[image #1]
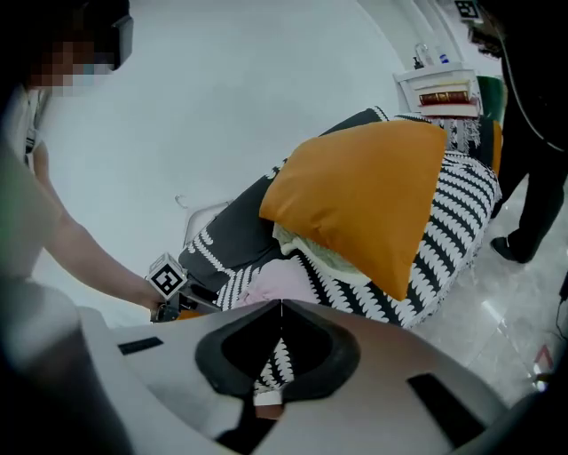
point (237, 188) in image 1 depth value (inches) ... 25.4
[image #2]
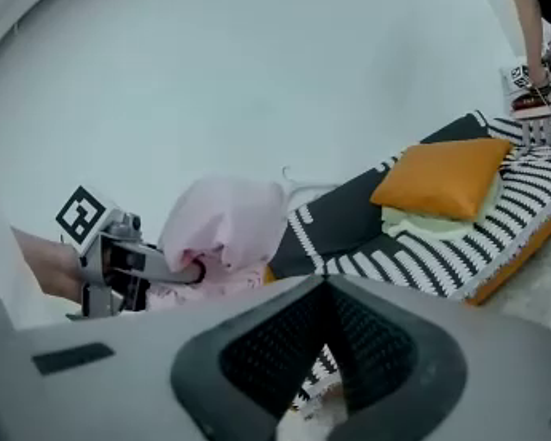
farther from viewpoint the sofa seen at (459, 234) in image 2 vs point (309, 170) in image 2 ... point (309, 170) in image 2
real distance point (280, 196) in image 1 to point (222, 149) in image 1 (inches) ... 16.8
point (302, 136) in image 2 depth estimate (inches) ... 46.3
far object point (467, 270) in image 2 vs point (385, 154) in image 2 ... point (385, 154) in image 2
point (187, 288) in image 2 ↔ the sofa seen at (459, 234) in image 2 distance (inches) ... 34.4
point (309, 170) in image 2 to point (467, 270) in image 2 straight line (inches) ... 33.5
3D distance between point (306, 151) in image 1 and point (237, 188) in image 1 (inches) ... 15.9
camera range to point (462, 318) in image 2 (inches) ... 2.7
